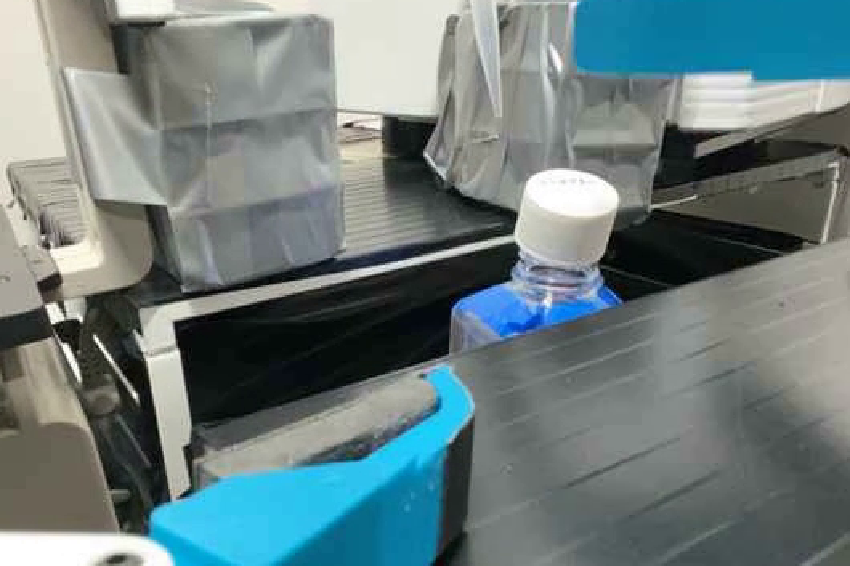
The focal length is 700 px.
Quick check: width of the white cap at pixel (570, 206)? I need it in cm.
3.7 centimeters.

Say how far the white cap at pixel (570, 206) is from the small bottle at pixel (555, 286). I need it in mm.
39 millimeters.

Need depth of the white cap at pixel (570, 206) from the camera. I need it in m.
0.275 meters.

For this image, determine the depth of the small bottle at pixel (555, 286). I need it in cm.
29.9 centimeters.

